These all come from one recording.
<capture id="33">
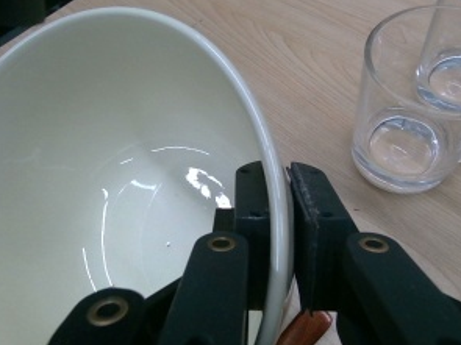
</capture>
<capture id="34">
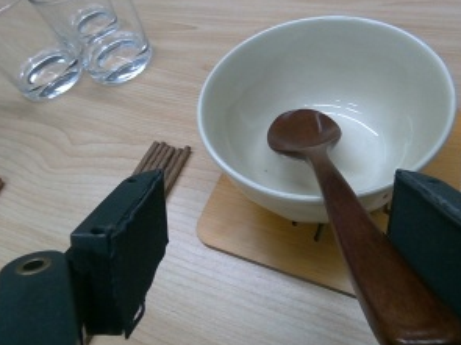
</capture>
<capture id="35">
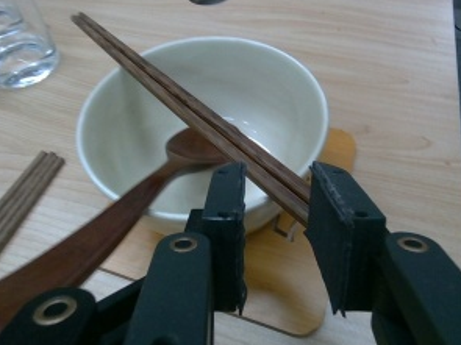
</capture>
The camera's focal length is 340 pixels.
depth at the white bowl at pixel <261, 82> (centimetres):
20.2
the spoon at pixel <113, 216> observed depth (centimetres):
9.6
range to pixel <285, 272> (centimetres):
18.2
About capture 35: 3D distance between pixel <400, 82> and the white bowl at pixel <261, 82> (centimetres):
13.7
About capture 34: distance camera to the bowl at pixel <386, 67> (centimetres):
18.5
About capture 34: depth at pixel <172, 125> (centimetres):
27.1
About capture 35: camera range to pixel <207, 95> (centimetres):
21.8
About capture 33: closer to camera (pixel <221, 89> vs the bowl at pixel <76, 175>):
pixel <221, 89>
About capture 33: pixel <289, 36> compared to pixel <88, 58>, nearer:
pixel <88, 58>
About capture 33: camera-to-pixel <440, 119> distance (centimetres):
14.0
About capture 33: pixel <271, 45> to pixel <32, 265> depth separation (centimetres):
12.2
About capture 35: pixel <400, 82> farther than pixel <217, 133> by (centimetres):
12.1
